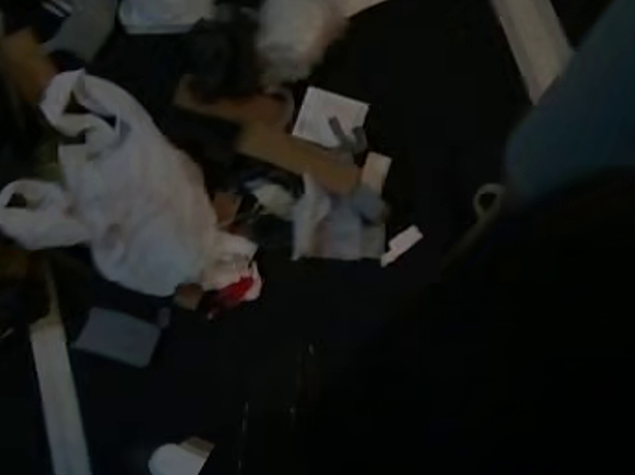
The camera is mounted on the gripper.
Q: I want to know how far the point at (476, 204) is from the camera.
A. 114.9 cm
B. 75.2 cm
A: B
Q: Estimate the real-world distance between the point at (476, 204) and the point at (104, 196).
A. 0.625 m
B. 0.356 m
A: B
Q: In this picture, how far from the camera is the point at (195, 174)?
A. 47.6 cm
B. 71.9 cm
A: B
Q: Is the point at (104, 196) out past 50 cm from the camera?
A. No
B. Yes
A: B
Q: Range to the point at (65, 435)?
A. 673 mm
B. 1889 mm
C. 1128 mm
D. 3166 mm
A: A
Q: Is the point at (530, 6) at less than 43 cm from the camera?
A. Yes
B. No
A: B
